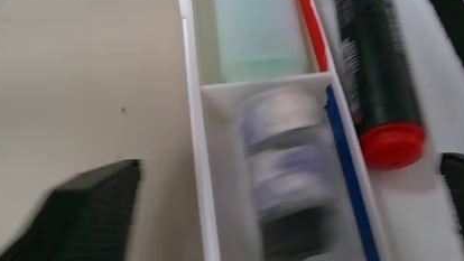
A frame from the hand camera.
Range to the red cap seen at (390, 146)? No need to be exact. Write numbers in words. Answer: twelve centimetres
